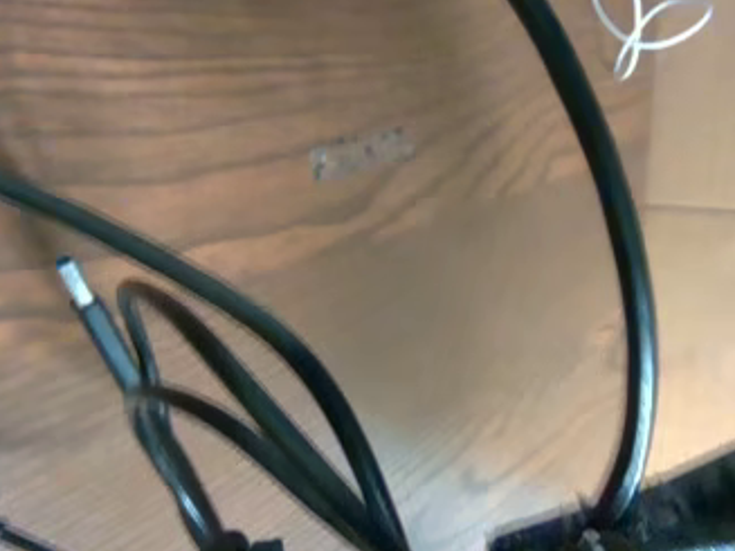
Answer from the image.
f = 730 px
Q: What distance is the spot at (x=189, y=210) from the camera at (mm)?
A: 280
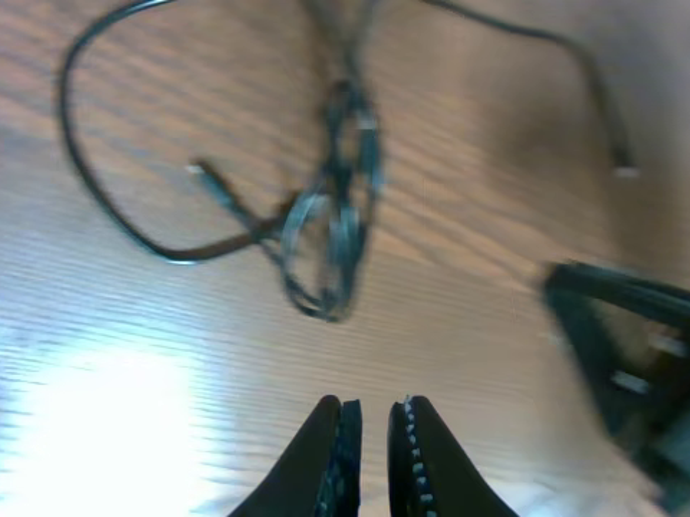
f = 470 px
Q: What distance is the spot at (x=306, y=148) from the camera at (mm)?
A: 288
